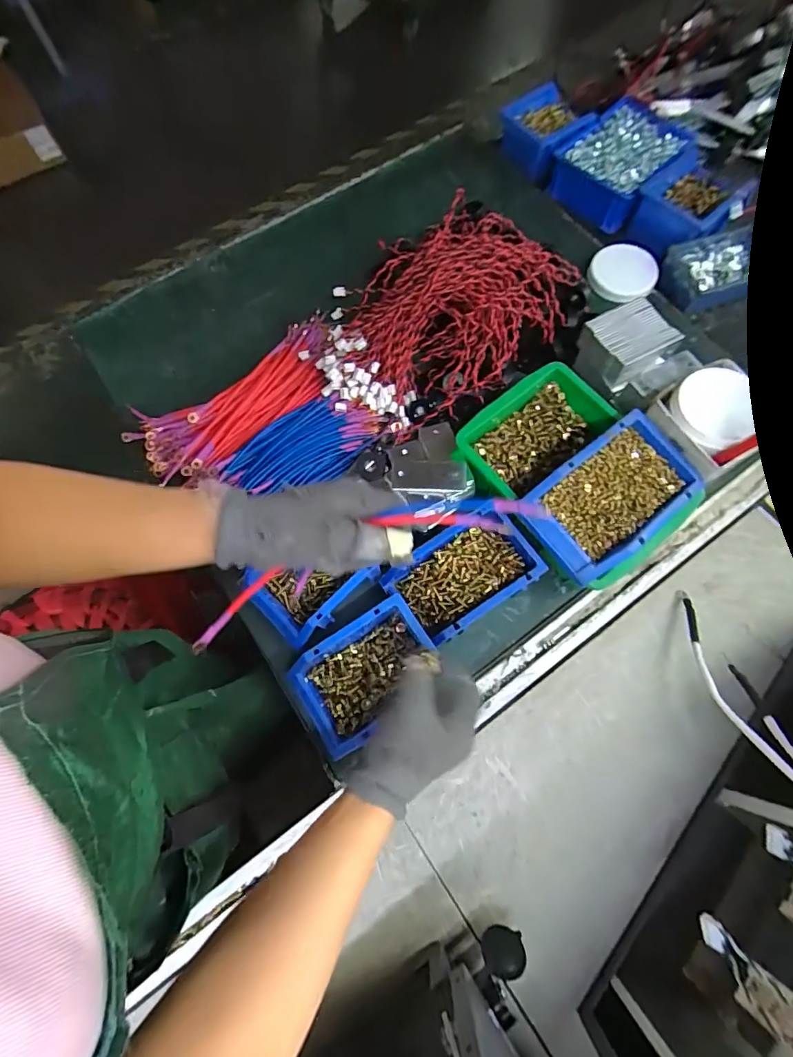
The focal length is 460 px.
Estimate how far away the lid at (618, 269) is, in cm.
73.2
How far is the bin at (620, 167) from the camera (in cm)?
79.5
